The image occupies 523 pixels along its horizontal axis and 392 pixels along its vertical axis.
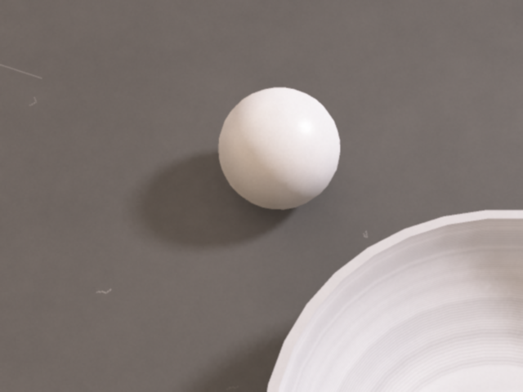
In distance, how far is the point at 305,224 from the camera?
12.30 inches

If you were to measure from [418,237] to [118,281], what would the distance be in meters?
0.10

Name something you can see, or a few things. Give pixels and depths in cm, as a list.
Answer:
- ball [279,148]: 28.4 cm

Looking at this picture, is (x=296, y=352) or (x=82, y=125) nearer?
(x=296, y=352)

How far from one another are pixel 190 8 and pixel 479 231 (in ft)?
0.56

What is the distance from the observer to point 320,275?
300mm

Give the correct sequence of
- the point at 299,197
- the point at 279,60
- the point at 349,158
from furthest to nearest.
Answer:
1. the point at 279,60
2. the point at 349,158
3. the point at 299,197

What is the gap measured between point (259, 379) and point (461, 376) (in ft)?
0.21

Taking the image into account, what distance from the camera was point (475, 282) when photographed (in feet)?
0.91

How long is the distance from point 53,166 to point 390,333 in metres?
0.14

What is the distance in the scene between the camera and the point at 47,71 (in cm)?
35.4

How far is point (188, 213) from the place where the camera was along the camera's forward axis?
1.032 ft

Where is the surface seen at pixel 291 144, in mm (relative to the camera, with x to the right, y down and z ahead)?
(10, -17, 284)

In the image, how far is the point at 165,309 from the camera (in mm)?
292

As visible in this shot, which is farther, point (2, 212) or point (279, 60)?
point (279, 60)

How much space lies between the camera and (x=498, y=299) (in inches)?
10.93

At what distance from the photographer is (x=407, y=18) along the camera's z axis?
37.5cm

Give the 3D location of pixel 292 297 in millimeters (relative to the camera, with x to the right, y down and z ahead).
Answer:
(11, 34, 295)
